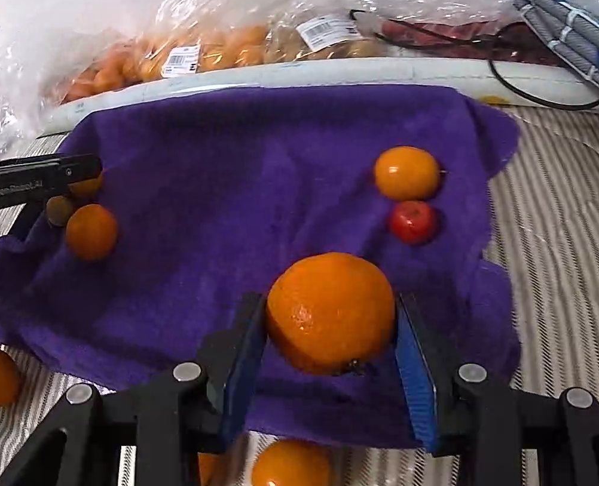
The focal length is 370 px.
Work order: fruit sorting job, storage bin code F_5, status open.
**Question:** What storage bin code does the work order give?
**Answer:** F_5

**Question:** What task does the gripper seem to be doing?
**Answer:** It seems to be picking up or placing an orange fruit over the purple cloth.

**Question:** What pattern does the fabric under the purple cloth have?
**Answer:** It has light and dark stripes.

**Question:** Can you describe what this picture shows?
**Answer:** A gripper holds an orange fruit above a purple cloth with a few other small fruits on it, with striped fabric underneath and plastic bags of produce behind.

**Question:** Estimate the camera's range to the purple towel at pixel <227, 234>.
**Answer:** about 221 mm

